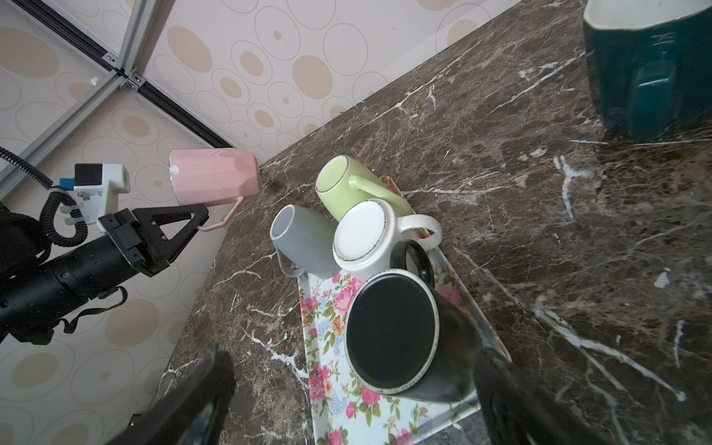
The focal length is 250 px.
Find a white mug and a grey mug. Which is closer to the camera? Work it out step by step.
White mug: pixel (372, 227), depth ≈ 25.5 cm
Grey mug: pixel (300, 230), depth ≈ 32.7 cm
Depths: 25.5 < 32.7
Closer: white mug
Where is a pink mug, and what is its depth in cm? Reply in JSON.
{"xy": [213, 175], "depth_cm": 35.3}
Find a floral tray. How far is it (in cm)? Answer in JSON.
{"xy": [354, 416], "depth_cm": 26.0}
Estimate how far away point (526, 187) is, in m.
0.262
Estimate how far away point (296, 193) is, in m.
0.604
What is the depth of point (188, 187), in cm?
34.1
